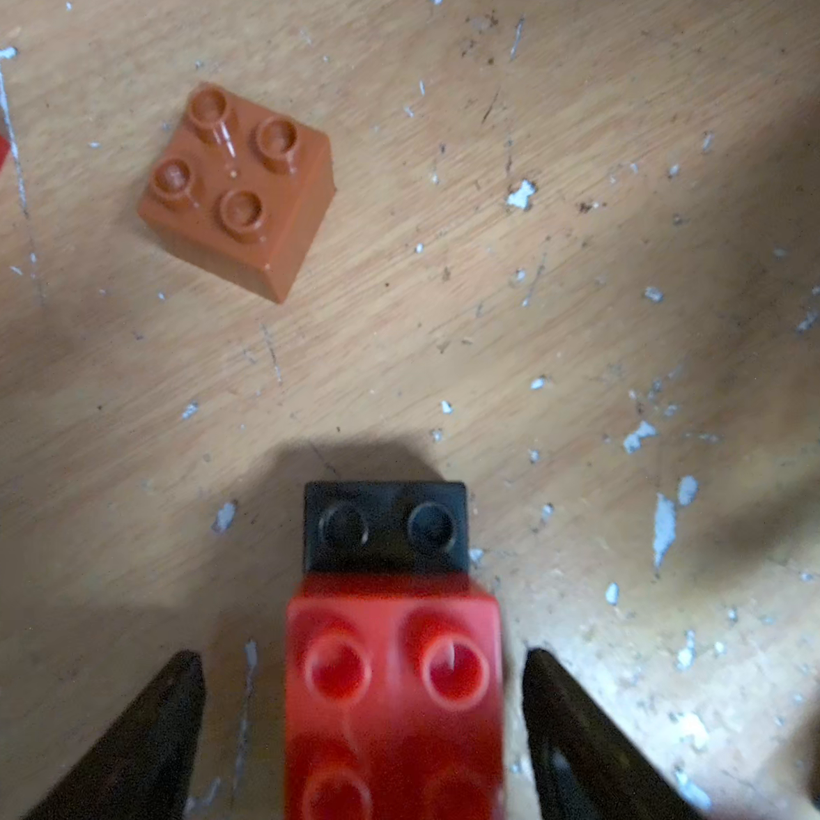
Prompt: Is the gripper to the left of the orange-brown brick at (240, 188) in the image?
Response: nope

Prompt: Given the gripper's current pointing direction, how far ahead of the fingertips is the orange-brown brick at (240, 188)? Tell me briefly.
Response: About 3.8 cm.

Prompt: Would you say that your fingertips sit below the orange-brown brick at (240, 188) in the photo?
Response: Yep.

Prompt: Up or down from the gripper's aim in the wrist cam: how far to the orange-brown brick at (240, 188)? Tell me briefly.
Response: 8.2 cm up relative to the gripper axis.

